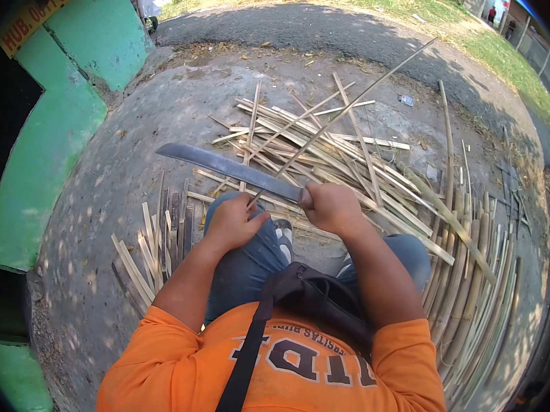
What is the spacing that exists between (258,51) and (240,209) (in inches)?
58.52

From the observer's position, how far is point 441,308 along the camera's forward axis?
0.61 m

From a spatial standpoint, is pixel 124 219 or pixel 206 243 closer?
pixel 206 243

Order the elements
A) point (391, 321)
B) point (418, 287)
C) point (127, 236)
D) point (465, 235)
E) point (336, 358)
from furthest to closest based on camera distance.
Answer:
1. point (127, 236)
2. point (465, 235)
3. point (418, 287)
4. point (391, 321)
5. point (336, 358)

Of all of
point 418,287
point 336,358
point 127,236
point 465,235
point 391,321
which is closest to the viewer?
point 336,358

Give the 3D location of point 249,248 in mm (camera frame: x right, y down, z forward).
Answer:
(-52, 89, 431)

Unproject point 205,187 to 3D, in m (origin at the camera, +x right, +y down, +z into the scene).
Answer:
(-0.313, -0.085, 0.910)

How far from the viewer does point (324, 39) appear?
119.2cm

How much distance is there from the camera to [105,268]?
0.77 metres

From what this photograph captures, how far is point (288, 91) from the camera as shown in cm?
111.1

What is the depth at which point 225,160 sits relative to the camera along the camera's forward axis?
1.201ft

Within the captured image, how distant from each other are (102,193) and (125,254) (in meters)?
0.47

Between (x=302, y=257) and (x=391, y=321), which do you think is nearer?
(x=391, y=321)

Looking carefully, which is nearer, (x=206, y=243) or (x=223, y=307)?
(x=206, y=243)

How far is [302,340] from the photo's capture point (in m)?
0.28

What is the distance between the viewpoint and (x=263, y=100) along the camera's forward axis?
1.09 m

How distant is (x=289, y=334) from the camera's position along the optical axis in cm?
28.9

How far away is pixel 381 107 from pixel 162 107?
1369mm

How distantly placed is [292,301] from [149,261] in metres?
0.75

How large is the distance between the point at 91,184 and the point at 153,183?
521 mm

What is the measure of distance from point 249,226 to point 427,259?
1.291ft

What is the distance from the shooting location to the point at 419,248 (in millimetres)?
370

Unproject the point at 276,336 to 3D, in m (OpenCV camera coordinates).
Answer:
(0.003, 0.203, 0.285)
